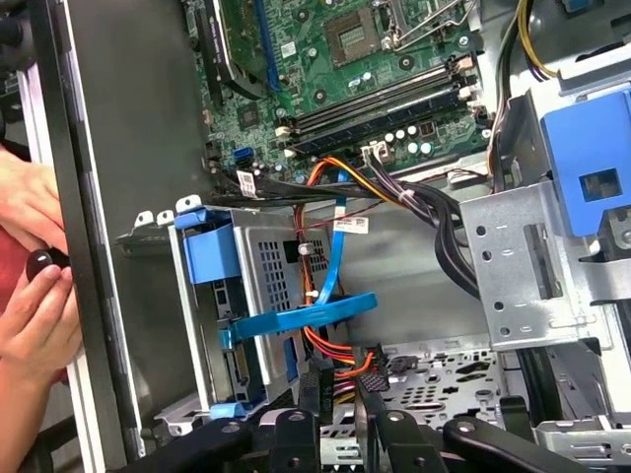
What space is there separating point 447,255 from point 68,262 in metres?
0.426

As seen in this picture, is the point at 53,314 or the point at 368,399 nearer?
the point at 368,399

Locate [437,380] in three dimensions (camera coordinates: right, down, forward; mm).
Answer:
(81, 91, 253)

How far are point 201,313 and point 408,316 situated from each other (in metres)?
0.180

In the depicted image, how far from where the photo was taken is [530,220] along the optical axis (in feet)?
0.486

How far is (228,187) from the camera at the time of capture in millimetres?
302

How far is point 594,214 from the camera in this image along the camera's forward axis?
0.438 ft

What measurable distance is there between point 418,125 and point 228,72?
0.492ft

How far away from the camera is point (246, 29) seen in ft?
1.052

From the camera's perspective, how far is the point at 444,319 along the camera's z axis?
317mm

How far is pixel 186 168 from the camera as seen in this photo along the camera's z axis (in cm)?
34.0

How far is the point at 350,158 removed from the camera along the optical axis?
305 mm

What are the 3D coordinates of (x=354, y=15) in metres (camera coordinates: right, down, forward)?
(0.034, -0.187, 0.322)

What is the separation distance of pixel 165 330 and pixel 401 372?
0.563 feet

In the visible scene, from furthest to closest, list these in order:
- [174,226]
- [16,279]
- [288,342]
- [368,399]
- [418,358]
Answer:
1. [16,279]
2. [418,358]
3. [288,342]
4. [174,226]
5. [368,399]

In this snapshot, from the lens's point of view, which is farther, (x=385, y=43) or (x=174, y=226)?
(x=385, y=43)

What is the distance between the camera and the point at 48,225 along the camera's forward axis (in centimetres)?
43.8

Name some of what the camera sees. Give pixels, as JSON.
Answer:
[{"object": "disk", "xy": [240, 340]}, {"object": "blue data cable", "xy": [315, 317]}, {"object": "black cable connector", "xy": [327, 390]}]
